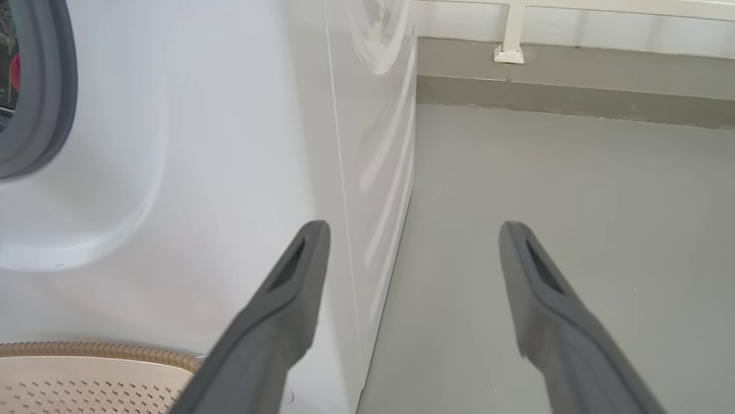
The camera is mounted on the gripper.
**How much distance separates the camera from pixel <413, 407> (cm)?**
roughly 46.3 cm

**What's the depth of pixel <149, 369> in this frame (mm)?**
roughly 373 mm

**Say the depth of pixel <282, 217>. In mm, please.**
roughly 243 mm

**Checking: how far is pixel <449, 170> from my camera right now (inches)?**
roughly 29.7 in

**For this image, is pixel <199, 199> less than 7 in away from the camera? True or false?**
false

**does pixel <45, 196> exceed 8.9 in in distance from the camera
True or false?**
true

